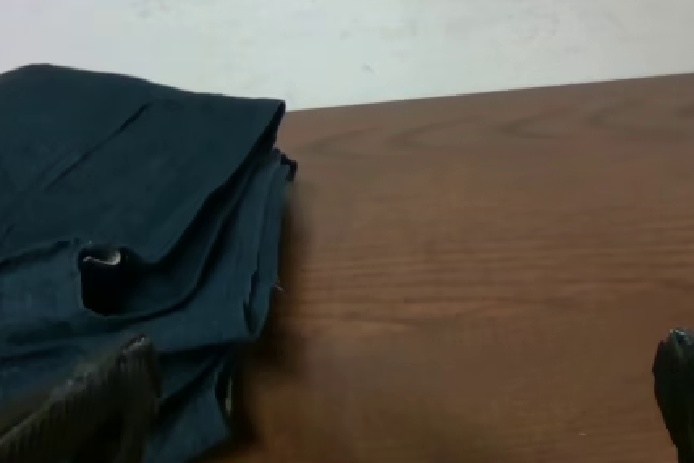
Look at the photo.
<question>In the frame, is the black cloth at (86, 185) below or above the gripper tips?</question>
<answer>Above</answer>
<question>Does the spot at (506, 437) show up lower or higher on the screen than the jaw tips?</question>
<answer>Lower</answer>
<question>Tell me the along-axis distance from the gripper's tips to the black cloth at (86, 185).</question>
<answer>17.5 cm</answer>
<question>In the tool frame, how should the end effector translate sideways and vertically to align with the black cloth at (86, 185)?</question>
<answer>Left 17.1 cm, down 5.6 cm</answer>
